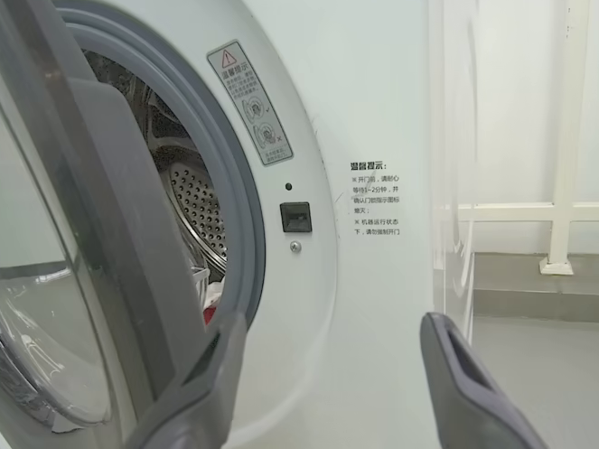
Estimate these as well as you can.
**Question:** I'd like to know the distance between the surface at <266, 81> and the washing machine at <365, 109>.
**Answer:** ~7.7 centimeters

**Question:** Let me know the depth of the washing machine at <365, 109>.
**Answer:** ~27.4 centimeters

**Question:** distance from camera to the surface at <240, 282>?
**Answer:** ~36.3 centimeters

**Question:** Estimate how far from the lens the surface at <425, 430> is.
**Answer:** ~31.7 centimeters

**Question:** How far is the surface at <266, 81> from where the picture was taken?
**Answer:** ~31.2 centimeters

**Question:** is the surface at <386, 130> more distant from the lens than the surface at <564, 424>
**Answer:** Nope

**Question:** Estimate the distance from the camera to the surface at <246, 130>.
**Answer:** ~32.8 centimeters

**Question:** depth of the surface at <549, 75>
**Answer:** ~117.7 centimeters

